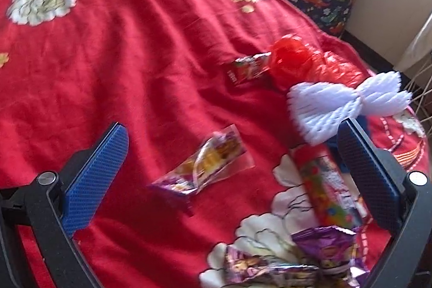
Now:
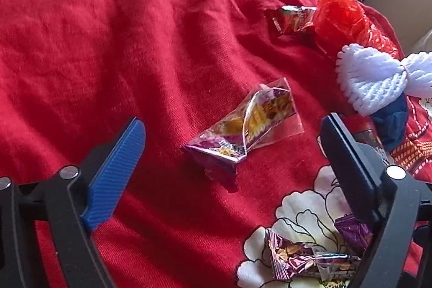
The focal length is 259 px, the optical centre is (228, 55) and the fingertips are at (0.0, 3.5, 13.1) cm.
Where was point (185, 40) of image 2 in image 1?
[153, 103]
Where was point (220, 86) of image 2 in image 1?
[180, 137]
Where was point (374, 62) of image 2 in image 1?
[324, 96]
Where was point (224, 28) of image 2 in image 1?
[183, 88]
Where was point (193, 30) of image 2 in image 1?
[158, 94]
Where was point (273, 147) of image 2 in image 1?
[229, 180]
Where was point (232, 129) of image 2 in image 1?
[189, 170]
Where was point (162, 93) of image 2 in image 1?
[134, 147]
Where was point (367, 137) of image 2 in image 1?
[320, 164]
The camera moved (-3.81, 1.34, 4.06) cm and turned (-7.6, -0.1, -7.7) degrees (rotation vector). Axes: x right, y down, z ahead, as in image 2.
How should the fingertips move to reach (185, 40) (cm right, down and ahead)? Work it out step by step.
Match in image 1: (153, 103)
Lens distortion: too large to triangulate
Depth by eye ≈ 17.3 cm
Right of the camera = (x − centre x) × depth / focal length = (185 − 228) × 17.3 / 259 = -2.9 cm
Down from the camera = (y − centre y) × depth / focal length = (40 − 55) × 17.3 / 259 = -1.0 cm
From the fingertips = (right, down, depth) − fingertips = (-2.9, -1.0, 17.3) − (0.0, 3.5, 13.1) = (-2.9, -4.5, 4.2) cm
Between the fingers? no
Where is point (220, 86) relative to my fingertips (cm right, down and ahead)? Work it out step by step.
Match in image 1: (180, 137)
Lens distortion: too large to triangulate
Depth by eye ≈ 15.8 cm
Right of the camera = (x − centre x) × depth / focal length = (220 − 228) × 15.8 / 259 = -0.5 cm
Down from the camera = (y − centre y) × depth / focal length = (86 − 55) × 15.8 / 259 = 1.9 cm
From the fingertips = (right, down, depth) − fingertips = (-0.5, 1.9, 15.8) − (0.0, 3.5, 13.1) = (-0.5, -1.6, 2.7) cm
Between the fingers? no
